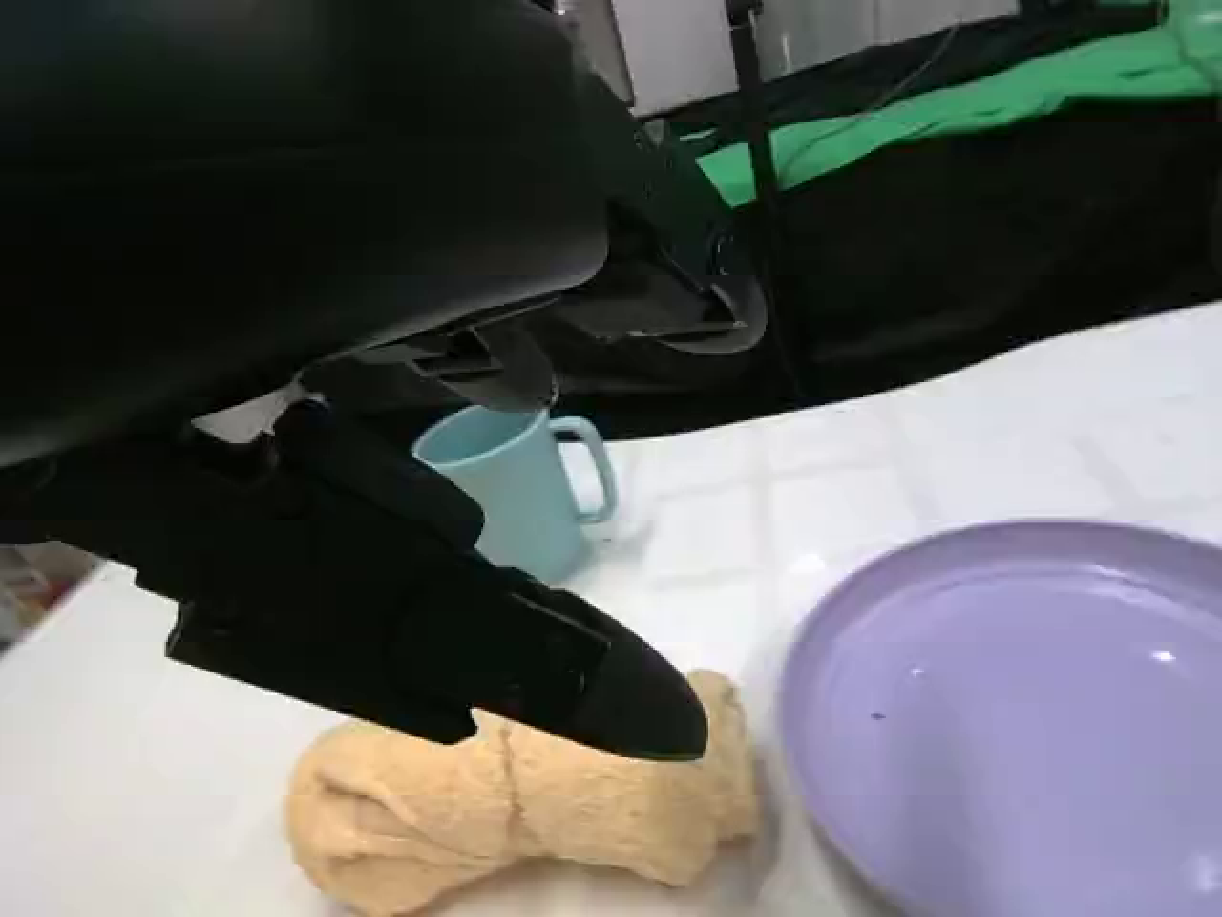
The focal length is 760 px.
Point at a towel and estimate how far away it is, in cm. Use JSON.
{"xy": [516, 812], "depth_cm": 25.9}
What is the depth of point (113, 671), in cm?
52.2
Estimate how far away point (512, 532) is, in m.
0.410
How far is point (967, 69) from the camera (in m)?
0.921
